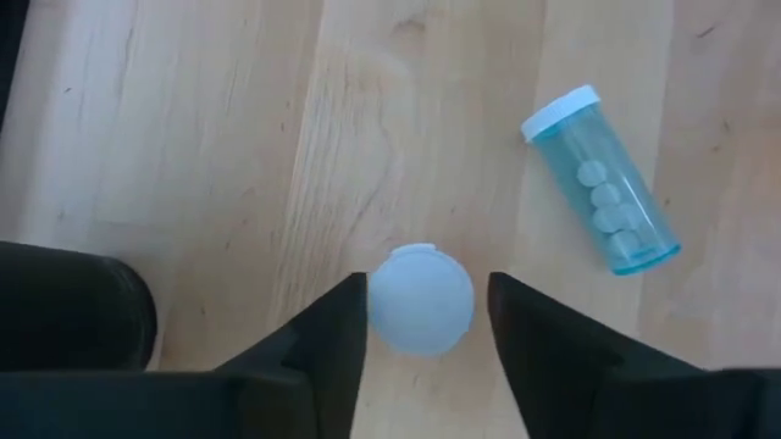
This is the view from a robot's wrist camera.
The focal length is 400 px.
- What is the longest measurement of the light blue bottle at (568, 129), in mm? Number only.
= 62
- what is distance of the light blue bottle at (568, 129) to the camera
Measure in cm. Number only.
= 12.9
